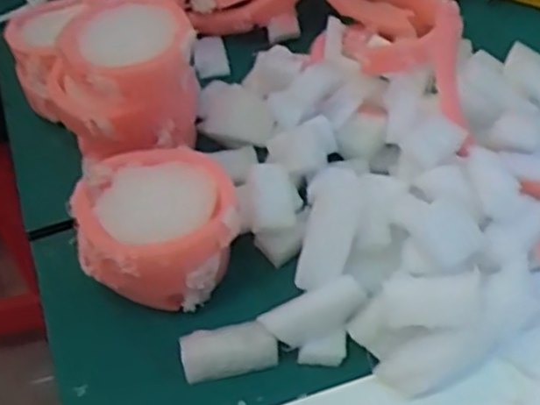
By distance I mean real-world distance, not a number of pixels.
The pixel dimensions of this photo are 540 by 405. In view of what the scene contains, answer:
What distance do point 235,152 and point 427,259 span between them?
0.601ft

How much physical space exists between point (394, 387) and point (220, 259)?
139 millimetres

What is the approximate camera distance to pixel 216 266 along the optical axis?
0.46 metres

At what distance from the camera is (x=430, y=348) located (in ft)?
1.41

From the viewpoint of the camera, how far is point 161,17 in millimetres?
533

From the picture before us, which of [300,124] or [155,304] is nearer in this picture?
[155,304]

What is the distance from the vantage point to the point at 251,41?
2.284 ft

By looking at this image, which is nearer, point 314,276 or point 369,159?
point 314,276

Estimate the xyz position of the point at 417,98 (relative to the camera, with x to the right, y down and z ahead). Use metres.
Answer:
(0.124, -0.087, 0.579)

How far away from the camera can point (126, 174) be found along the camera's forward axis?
488 millimetres

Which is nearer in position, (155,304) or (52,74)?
(155,304)

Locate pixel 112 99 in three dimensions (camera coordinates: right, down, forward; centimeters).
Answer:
(-11.3, -7.4, 50.0)

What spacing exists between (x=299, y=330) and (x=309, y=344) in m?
0.01

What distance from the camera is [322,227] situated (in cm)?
49.5

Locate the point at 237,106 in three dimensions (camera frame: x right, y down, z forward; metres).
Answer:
(-0.028, -0.082, 0.591)

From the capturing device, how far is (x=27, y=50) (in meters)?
0.60

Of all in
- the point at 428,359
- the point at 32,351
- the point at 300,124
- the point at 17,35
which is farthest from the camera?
the point at 32,351

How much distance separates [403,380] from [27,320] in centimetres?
94.1

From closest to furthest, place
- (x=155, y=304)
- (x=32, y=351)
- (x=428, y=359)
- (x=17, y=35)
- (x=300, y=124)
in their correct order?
(x=428, y=359), (x=155, y=304), (x=300, y=124), (x=17, y=35), (x=32, y=351)

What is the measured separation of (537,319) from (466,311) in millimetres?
67

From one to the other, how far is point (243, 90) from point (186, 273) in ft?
0.72

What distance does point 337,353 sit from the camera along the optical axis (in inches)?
17.99

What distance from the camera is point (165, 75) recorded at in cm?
49.7
